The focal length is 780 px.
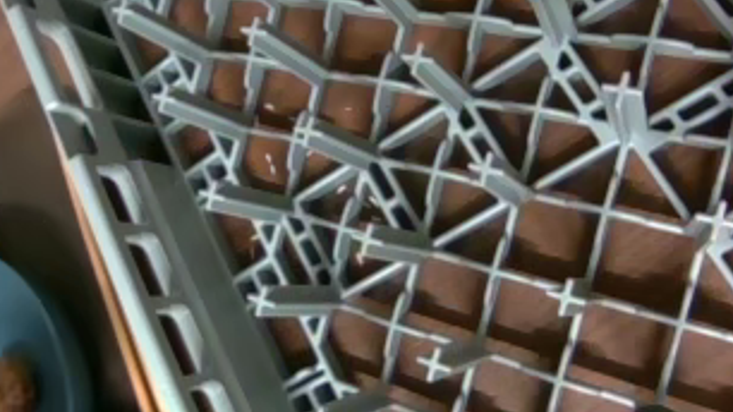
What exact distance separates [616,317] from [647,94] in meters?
0.097

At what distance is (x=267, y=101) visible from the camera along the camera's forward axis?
43.0 cm

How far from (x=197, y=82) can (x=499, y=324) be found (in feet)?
0.686

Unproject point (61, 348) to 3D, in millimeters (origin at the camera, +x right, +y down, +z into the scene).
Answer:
(-166, 78, 404)

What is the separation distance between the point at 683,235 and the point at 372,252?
0.436 feet

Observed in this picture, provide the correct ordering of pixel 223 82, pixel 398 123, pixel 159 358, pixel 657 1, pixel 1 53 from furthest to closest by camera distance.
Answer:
pixel 1 53
pixel 223 82
pixel 398 123
pixel 657 1
pixel 159 358

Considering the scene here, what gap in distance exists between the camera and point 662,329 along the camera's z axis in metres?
0.351

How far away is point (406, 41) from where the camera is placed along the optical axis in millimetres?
401

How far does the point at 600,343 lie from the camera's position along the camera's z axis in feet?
1.180

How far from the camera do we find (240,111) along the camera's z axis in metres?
0.429

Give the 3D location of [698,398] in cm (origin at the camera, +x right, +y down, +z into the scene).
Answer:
(13.2, 7.8, 34.7)

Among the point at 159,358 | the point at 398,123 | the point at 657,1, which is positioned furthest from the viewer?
the point at 398,123

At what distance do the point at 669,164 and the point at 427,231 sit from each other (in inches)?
4.19

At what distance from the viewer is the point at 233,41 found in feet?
1.443

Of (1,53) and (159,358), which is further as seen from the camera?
(1,53)

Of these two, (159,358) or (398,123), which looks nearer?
(159,358)

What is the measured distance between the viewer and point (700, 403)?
34.7 centimetres

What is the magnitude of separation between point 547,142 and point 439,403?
132 mm

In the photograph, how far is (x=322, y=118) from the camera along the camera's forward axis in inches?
16.41

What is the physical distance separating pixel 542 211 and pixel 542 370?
0.231 ft

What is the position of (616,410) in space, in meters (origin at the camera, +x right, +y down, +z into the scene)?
(0.103, 0.086, 0.353)

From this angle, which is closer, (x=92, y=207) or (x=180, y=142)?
(x=92, y=207)

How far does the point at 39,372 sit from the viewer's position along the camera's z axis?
460 millimetres
